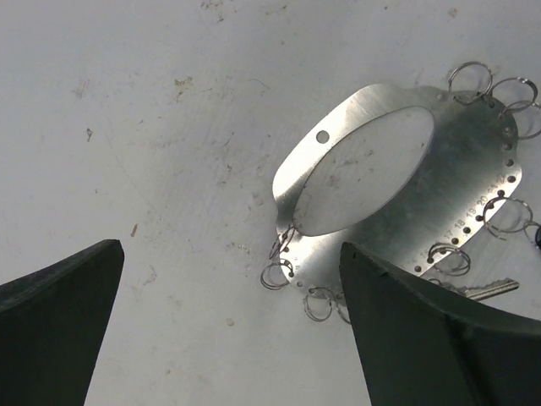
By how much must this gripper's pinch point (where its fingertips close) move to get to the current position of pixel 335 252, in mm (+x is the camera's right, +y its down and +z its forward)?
(61, 16, 111)

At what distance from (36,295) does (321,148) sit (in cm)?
20.2

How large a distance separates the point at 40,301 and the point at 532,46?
0.28 m

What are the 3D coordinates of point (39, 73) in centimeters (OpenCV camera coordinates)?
(-20.9, -11.7, 31.4)

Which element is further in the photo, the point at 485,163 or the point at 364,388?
the point at 364,388

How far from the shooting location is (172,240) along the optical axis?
292 millimetres

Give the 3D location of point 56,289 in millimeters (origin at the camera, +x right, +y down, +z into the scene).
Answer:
(-58, 24, 94)

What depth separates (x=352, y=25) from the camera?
0.25 metres

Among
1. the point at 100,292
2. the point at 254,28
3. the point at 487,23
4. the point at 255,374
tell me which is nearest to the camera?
the point at 100,292

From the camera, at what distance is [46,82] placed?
31.2cm

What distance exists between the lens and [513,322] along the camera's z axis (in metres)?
0.08

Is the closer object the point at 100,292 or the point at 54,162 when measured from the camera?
the point at 100,292

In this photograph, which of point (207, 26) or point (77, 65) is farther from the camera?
point (77, 65)

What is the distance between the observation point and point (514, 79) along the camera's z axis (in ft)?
0.70

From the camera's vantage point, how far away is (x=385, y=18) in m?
0.24

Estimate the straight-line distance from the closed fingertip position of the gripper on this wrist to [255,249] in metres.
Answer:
0.13

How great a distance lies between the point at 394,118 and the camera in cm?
24.4

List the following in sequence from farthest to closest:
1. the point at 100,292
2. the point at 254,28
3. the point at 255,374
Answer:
the point at 255,374 > the point at 254,28 > the point at 100,292

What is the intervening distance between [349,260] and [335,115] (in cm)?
13.6

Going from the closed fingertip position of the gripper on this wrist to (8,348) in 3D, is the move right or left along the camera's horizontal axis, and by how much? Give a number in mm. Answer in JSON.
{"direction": "left", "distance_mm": 40}

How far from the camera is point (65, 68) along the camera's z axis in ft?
1.00

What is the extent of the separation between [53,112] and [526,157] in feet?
1.18

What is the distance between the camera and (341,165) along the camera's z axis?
25.5 centimetres

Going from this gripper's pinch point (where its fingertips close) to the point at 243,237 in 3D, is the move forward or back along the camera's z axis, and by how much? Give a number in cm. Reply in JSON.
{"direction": "forward", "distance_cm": 12.8}

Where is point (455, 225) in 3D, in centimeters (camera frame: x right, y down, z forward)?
(11.6, 1.4, 23.9)

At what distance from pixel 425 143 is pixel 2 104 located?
368 millimetres

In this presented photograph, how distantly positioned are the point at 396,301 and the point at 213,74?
0.23 meters
